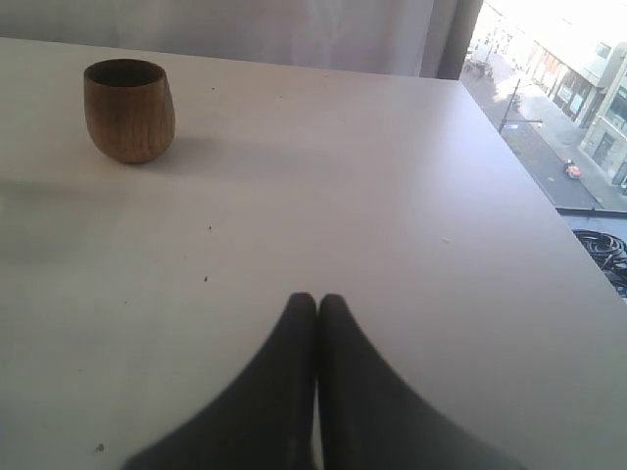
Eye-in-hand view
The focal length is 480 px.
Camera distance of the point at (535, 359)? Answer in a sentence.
Judging by eye, the point at (535, 359) is 12.4 inches from the camera.
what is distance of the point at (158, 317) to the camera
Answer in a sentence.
From where the picture was taken, the point at (158, 317) is about 12.3 inches away.
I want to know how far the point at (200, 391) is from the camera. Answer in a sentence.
The scene depth at the point at (200, 391) is 10.7 inches.
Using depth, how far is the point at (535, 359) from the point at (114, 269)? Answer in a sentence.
The distance from the point at (535, 359) to the point at (114, 269) is 11.4 inches.
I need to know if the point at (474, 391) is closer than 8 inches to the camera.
No.
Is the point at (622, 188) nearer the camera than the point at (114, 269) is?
No.
